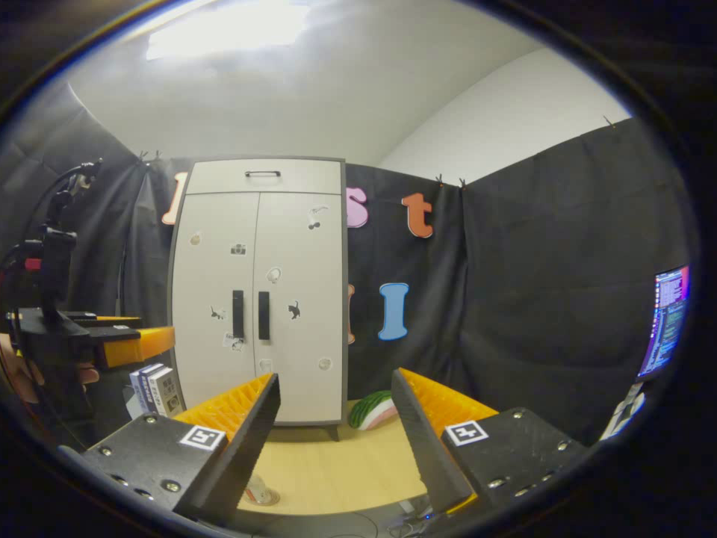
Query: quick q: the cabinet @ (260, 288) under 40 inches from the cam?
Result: Yes.
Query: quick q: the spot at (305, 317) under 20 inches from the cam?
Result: No.
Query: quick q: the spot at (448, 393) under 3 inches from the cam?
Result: No.
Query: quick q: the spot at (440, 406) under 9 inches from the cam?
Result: Yes.
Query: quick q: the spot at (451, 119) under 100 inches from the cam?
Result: Yes.
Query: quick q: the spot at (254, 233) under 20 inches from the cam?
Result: No.
